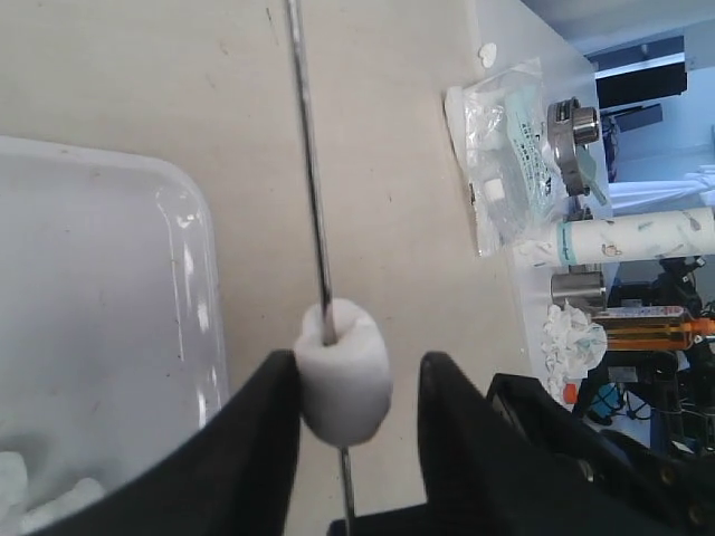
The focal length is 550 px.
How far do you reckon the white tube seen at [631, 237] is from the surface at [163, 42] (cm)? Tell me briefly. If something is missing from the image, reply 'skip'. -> roughly 68.5 cm
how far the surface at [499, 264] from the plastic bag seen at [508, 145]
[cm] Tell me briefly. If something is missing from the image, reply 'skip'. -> Around 15.6 cm.
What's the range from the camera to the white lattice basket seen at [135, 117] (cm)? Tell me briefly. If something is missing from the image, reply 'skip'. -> skip
